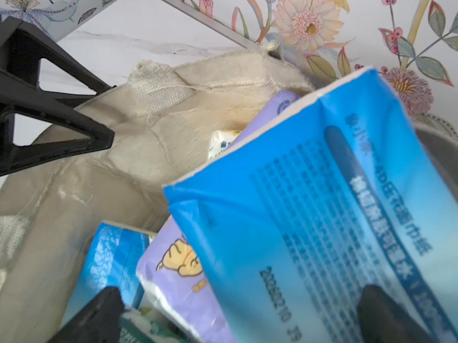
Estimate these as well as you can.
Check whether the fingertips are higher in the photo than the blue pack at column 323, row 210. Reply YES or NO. NO
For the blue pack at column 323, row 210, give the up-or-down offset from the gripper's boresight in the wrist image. Up by 2.8 cm
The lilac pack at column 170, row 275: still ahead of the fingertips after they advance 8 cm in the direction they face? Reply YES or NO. NO
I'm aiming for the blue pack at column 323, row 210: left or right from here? Right
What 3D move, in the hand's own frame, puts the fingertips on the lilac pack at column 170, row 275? Left by 3.8 cm / down by 3.9 cm / forward by 4.4 cm
